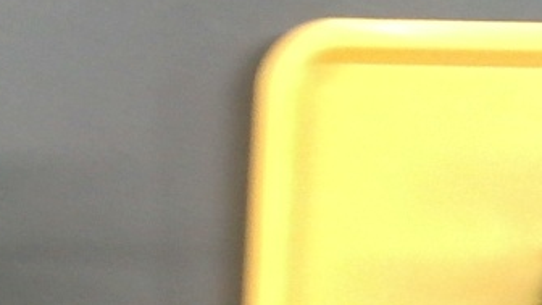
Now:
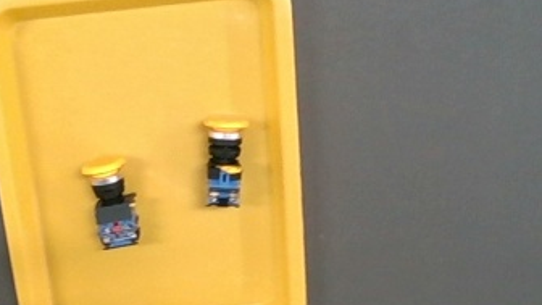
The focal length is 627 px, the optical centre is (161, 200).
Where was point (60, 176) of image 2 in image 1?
[324, 289]
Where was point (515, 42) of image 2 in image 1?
out of view
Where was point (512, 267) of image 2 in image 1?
out of view
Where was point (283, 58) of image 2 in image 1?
out of view
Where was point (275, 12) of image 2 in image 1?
out of view
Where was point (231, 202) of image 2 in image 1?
out of view
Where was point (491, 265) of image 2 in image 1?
out of view
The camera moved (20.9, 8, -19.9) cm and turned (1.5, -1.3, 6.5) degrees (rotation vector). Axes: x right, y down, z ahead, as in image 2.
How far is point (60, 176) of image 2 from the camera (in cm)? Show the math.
Same point in image 1: (324, 289)
Lens distortion: small
Corrected for the turn = (324, 289) rotated by (-1.5, 1.3, -6.5) degrees = (350, 286)
Shift in x = 350 - 60 = 290 px
Pixels from centre = 350 - 161 = 189 px
Depth = (focal length · move right - pixels from centre · move ahead) / shift = (627 · 20.9 - 189 · (-19.9)) / 290 = (13104.3 - (-3761.1)) / 290 = 16865.4 / 290 = 58.2 cm
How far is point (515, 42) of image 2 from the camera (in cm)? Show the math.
Same point in image 1: out of view, so can't triangulate
Estimated depth ≈ 53.8 cm
